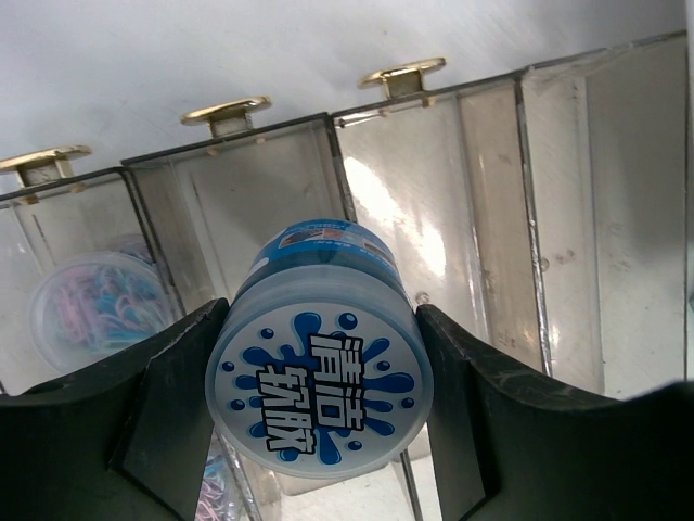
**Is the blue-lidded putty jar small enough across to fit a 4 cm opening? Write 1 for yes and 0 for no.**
0

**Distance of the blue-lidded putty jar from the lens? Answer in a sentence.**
The distance between the lens and the blue-lidded putty jar is 11.4 cm.

